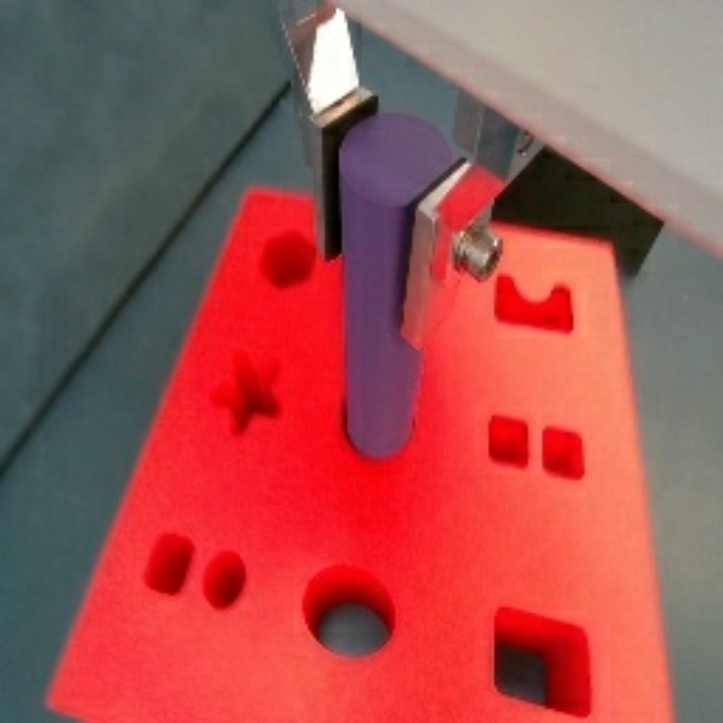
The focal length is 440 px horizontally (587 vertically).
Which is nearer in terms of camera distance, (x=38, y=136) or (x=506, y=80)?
(x=506, y=80)

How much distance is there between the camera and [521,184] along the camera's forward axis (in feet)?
1.031

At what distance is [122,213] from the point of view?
1.074ft

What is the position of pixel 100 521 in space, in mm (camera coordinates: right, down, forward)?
(-144, 67, 251)

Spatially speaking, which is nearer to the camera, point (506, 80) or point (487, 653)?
point (506, 80)

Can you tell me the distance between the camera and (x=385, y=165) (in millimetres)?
127

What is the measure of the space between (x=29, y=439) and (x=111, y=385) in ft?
0.173

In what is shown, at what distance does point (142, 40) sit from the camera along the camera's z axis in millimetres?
345

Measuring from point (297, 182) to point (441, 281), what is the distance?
0.275 meters

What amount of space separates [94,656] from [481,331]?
20.8cm

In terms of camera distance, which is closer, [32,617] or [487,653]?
[487,653]

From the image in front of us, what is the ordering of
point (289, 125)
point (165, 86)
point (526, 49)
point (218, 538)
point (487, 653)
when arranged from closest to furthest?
1. point (526, 49)
2. point (487, 653)
3. point (218, 538)
4. point (165, 86)
5. point (289, 125)

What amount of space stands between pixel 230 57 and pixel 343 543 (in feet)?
1.154

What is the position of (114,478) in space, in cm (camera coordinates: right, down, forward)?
(-14.2, 5.1, 26.2)

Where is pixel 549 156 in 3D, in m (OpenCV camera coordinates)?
(0.131, -0.104, 0.293)

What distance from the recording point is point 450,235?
118 mm

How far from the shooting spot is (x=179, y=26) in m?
0.366

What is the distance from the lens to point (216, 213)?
0.361m

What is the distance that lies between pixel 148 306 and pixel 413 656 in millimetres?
257

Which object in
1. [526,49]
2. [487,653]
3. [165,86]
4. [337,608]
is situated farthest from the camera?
[165,86]

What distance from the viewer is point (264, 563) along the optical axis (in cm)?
18.8

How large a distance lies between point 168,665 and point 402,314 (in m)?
0.137

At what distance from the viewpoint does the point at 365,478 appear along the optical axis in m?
0.203
